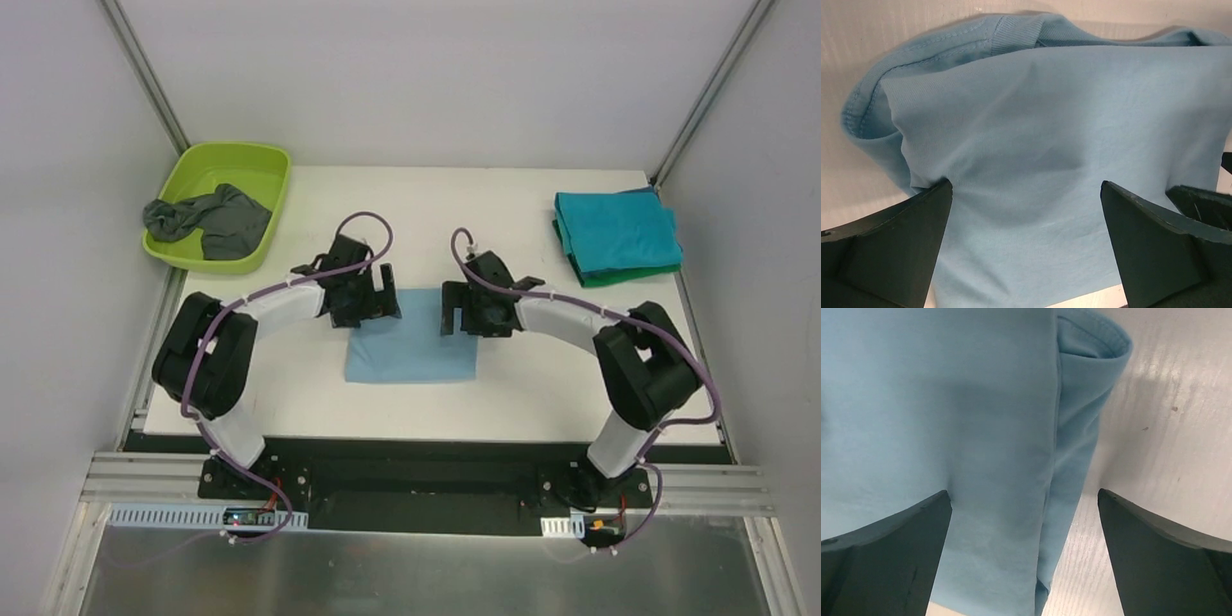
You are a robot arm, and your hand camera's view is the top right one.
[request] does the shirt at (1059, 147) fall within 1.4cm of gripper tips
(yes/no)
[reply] no
